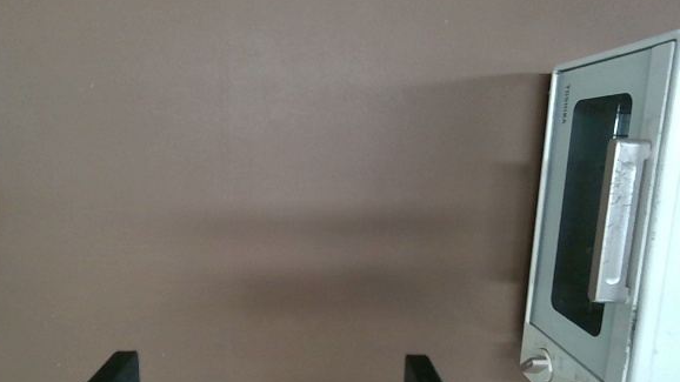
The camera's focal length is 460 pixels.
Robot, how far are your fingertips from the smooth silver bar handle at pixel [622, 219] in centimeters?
34

